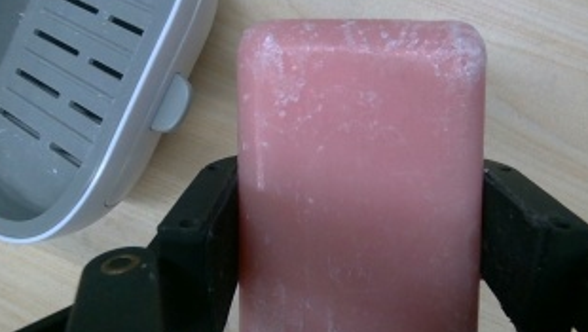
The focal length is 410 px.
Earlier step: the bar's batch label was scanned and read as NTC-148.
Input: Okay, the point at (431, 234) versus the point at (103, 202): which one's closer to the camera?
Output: the point at (431, 234)
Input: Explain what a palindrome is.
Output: A palindrome is a word or phrase that reads the same forwards and backwards, such as "level".
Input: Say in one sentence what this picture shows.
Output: A black gripper is holding a pink bar that looks like soap above a light wooden surface, with a grey slotted dish nearby.
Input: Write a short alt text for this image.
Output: Pink soap bar in a black gripper
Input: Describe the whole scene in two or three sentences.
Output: A pink, rounded bar with whitish marks on it sits between two black gripper fingers. At the upper left is part of a grey dish with slots in its base and a small tab on its side. Everything is seen against a pale wood-grain surface.
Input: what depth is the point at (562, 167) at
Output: 0.162 m
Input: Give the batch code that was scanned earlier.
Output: NTC-148
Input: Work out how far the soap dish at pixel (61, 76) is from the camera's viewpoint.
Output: 0.154 m
